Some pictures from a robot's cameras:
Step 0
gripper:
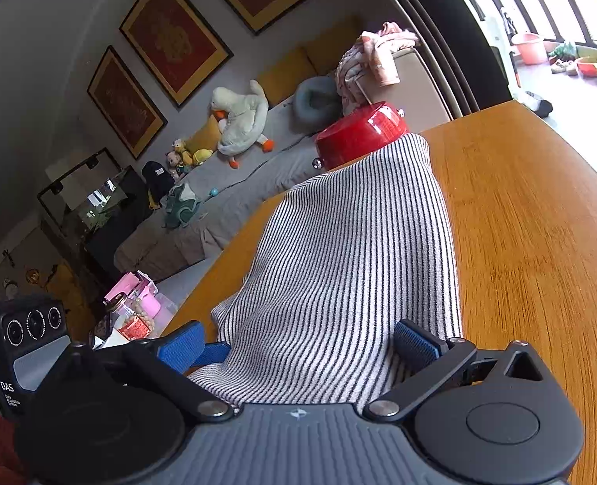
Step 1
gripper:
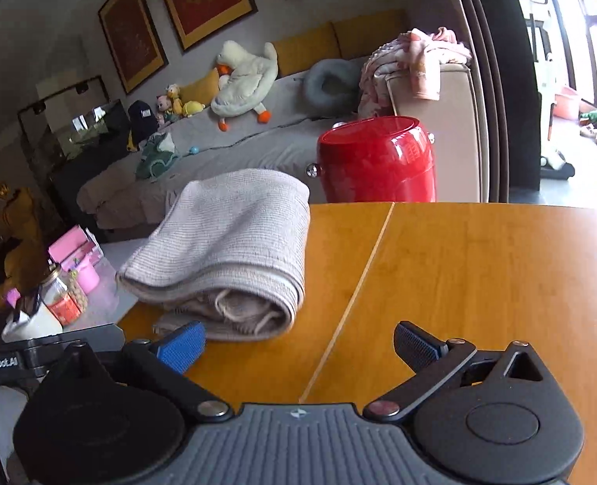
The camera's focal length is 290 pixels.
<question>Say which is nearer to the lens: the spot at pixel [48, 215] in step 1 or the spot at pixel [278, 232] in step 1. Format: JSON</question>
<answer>{"answer": "spot at pixel [278, 232] in step 1"}</answer>
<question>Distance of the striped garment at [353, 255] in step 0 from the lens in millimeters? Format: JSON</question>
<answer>{"answer_mm": 198}</answer>
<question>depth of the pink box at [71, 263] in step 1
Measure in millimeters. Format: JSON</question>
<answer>{"answer_mm": 708}</answer>
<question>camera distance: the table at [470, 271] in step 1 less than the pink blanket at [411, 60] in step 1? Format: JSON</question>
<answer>{"answer": true}</answer>
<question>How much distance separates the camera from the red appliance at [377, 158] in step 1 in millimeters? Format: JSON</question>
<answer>{"answer_mm": 519}</answer>
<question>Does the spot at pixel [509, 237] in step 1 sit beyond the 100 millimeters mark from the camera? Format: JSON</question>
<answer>{"answer": true}</answer>
